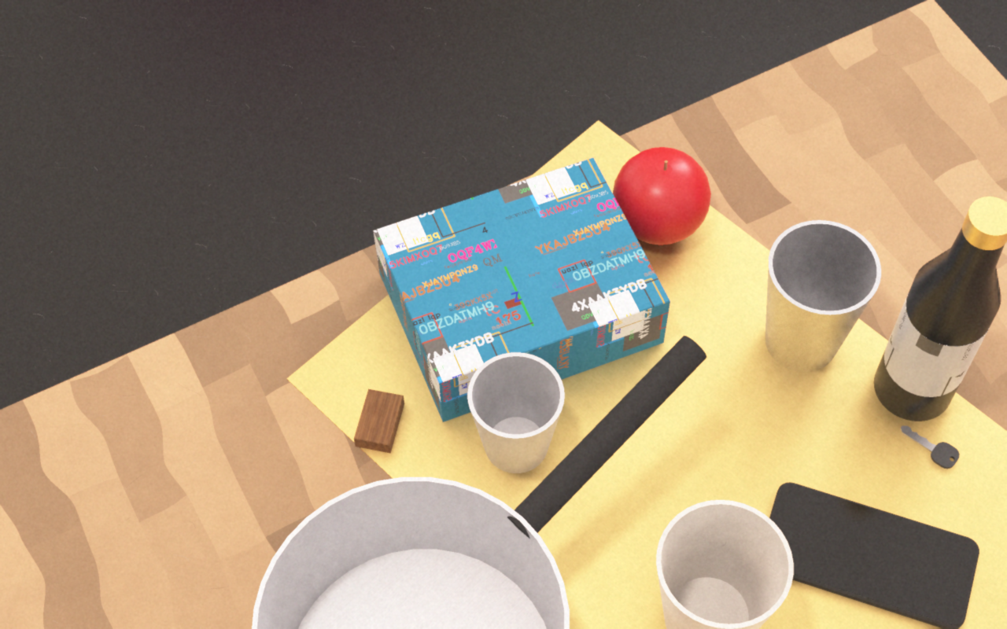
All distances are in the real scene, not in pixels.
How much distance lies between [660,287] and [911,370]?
192 millimetres

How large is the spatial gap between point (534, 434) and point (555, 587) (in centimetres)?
12.2

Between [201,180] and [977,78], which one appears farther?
[201,180]

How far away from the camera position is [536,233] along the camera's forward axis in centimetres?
117.6

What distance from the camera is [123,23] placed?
224.7cm

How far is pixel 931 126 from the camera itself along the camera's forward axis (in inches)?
51.41

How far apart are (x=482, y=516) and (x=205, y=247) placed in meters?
1.102

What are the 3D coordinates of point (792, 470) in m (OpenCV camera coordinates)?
(0.215, 0.116, 1.142)

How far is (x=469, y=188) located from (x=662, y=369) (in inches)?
43.04

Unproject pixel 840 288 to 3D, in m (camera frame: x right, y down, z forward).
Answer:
(0.256, -0.020, 1.167)

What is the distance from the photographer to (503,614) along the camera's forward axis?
3.553 ft

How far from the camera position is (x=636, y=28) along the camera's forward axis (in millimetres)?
2232

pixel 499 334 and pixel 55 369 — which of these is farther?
pixel 55 369

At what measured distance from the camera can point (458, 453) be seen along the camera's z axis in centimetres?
115.2

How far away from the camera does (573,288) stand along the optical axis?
3.774 ft

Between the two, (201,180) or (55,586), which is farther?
(201,180)

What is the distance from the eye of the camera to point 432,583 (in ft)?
3.595
